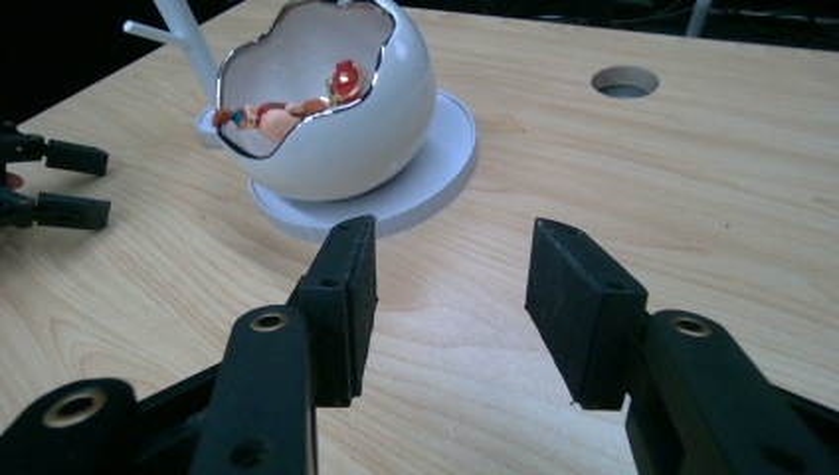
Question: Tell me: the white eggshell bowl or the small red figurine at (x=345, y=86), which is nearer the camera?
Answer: The white eggshell bowl

